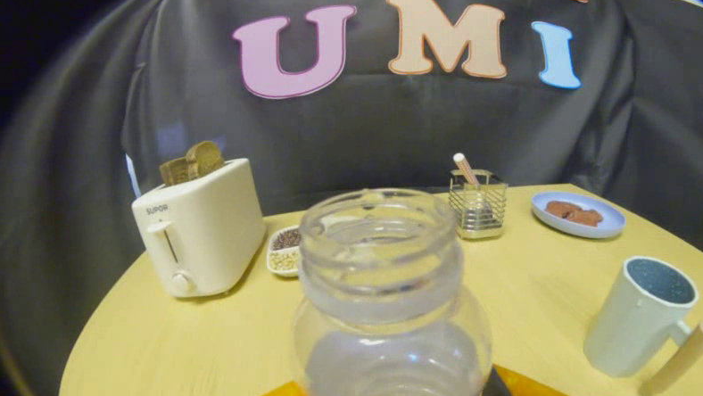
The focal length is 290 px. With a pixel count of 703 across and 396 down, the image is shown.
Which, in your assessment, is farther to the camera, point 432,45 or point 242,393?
point 432,45

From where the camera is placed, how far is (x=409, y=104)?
69.9cm

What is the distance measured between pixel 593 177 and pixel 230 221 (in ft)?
3.64

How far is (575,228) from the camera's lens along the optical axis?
39.4 cm

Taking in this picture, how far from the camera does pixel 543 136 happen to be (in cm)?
74.9

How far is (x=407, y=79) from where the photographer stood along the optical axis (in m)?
0.68

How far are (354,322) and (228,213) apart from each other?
0.35m

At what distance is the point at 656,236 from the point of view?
0.36m

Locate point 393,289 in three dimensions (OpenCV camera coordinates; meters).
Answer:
(0.010, 0.024, 0.065)

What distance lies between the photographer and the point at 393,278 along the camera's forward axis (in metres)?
0.07

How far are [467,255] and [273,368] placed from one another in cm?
30.2

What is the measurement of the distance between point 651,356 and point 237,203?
52.9 centimetres

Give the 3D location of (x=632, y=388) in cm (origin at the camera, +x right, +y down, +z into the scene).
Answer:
(23.9, 17.9, 10.7)

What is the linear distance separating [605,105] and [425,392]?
3.891 ft

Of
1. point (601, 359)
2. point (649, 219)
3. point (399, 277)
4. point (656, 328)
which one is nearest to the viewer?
point (399, 277)

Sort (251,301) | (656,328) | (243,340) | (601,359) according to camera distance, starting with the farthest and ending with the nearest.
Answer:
(251,301), (243,340), (601,359), (656,328)

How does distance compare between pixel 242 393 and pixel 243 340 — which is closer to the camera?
pixel 242 393

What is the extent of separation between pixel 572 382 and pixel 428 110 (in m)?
0.71

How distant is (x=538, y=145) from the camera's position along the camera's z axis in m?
0.76

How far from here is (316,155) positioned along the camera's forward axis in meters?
0.72

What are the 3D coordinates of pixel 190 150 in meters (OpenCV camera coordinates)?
(-0.236, -0.091, 0.375)

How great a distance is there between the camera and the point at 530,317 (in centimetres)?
23.7
